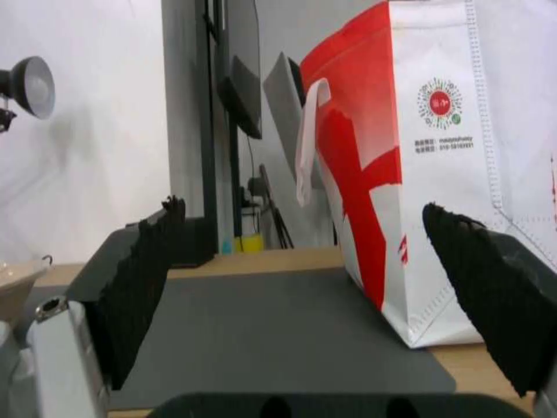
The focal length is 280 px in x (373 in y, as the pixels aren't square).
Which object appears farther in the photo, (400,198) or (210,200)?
(210,200)

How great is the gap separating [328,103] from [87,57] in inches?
35.26

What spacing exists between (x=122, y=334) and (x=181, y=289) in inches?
20.16

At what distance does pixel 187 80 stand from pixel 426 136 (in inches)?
37.43

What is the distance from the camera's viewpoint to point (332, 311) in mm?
391

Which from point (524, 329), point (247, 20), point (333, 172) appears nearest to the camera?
point (524, 329)

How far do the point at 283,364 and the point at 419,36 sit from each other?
0.30 m

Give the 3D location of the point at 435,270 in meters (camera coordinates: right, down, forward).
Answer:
(0.157, 0.046, 0.282)

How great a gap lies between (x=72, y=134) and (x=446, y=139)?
103.8cm

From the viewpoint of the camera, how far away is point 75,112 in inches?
35.22

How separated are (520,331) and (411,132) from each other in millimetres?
240

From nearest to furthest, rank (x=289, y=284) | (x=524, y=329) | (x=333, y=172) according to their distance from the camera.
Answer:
(x=524, y=329) → (x=333, y=172) → (x=289, y=284)

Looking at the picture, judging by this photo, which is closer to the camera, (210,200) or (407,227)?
(407,227)

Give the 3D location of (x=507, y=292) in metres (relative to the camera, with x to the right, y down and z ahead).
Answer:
(0.065, 0.018, 0.080)

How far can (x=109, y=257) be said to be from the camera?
8.2 centimetres

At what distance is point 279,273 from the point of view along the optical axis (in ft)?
1.99

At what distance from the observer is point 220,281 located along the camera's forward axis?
0.58 meters

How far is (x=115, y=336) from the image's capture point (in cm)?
7.5

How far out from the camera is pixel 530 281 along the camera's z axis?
0.07 meters

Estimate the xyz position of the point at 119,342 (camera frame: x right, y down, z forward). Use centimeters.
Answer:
(-4.4, 2.7, 7.7)

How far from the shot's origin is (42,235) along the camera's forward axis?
0.90 metres

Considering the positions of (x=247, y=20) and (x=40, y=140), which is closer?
(x=40, y=140)

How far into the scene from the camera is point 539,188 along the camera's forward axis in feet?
0.89
